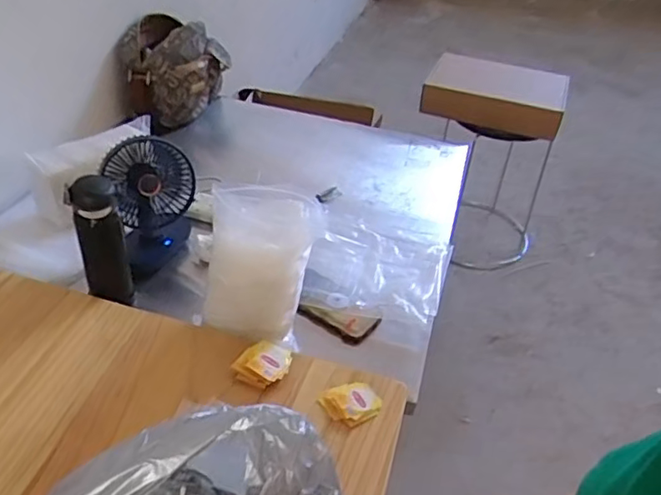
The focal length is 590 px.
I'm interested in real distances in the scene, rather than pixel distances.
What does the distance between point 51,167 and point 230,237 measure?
47.0 centimetres

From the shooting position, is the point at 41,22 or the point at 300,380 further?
the point at 41,22

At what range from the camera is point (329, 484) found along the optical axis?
53.1 centimetres

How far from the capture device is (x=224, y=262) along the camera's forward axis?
751 mm

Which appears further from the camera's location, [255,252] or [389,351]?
[389,351]

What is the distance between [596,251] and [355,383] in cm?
146.8

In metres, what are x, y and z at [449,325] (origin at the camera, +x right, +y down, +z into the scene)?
(0.329, 0.216, 1.623)

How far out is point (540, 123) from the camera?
5.406 ft

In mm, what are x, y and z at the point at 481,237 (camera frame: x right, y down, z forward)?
(510, -35, 1987)

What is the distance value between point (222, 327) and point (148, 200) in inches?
12.25

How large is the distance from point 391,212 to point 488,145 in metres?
1.019

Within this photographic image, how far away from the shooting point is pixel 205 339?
834 mm

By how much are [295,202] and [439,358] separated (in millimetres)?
886

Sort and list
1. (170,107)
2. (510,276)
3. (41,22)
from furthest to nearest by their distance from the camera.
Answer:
(510,276) → (170,107) → (41,22)

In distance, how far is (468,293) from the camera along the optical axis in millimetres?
1745

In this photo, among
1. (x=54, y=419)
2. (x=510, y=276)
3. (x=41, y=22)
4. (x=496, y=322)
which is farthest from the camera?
(x=510, y=276)

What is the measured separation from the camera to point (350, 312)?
94.0 cm

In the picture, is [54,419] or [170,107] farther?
[170,107]

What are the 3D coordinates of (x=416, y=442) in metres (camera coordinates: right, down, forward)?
(0.192, 0.433, 1.303)

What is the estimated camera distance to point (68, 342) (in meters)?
0.800

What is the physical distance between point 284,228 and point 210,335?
211mm

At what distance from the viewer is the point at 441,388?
1452 mm

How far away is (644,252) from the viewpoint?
6.583 feet
